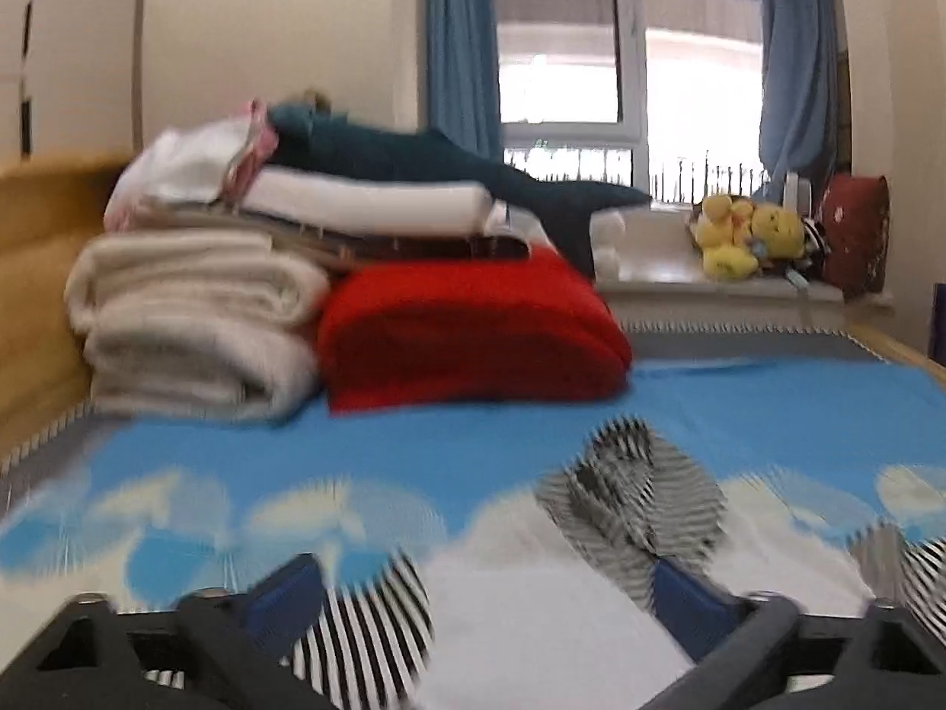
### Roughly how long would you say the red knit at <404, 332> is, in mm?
Around 556 mm, longest side.

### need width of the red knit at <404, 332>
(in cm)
Best guess: 25.9 cm.

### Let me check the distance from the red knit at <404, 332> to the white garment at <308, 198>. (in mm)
About 358 mm.

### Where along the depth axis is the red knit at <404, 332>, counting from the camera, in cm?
Roughly 100.5 cm.

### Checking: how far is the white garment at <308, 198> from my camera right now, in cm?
I'd say 103.5 cm.

